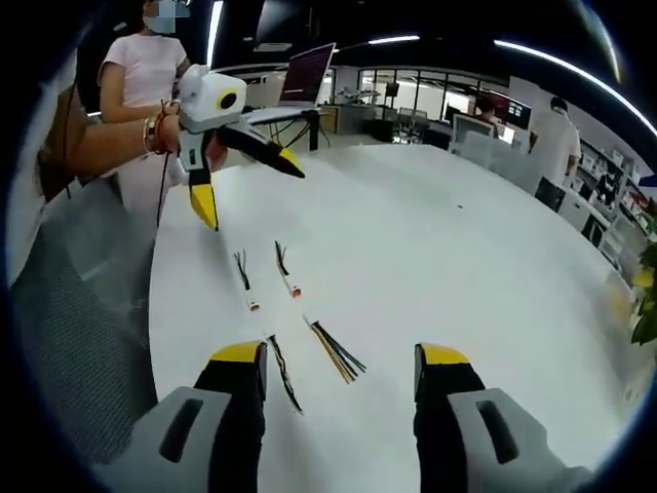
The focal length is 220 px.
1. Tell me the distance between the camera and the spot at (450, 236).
334 mm
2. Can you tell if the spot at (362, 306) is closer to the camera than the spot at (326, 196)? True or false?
true
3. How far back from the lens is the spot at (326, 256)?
285 mm
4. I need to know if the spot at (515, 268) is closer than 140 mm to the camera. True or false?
false
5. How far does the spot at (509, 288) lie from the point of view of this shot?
243 mm
